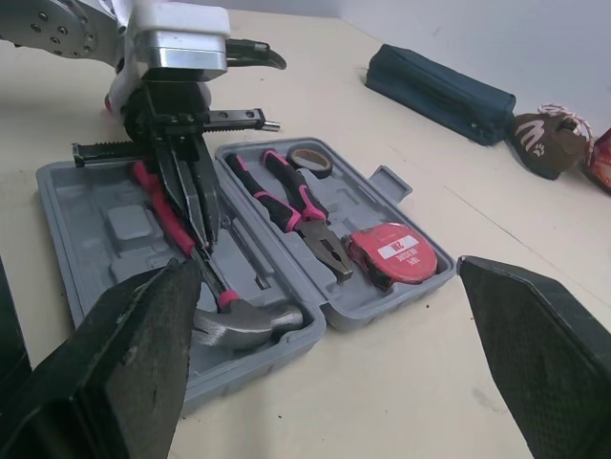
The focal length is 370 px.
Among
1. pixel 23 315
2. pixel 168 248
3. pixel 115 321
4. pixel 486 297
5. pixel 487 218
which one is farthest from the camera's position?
pixel 487 218

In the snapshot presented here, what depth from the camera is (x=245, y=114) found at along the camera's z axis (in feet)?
0.930

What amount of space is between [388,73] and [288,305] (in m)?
0.505

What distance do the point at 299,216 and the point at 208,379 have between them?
0.139 metres

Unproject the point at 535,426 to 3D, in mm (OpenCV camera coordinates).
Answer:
(43, 37, 70)

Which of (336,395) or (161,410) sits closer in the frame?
(161,410)

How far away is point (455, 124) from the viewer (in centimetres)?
57.6

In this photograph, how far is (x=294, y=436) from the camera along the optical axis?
188mm

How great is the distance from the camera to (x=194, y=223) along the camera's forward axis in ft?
0.768

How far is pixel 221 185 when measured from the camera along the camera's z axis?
0.948ft

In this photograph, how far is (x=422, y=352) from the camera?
0.805 ft

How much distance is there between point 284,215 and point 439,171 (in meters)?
0.256

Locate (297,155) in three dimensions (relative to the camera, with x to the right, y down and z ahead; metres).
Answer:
(-0.008, -0.073, 0.372)

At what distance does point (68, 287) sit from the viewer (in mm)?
201

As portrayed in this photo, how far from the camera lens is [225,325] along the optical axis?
0.189 m

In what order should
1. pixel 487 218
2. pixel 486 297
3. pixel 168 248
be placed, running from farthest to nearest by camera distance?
pixel 487 218
pixel 168 248
pixel 486 297

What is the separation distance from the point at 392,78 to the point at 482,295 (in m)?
0.590

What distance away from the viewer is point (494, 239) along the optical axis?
14.68 inches

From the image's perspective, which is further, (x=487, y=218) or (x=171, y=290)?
(x=487, y=218)

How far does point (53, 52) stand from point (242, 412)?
277mm

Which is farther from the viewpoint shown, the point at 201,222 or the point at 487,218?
the point at 487,218

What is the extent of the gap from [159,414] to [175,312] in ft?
0.066

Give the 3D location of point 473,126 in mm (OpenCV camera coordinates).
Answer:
(253, -156, 569)
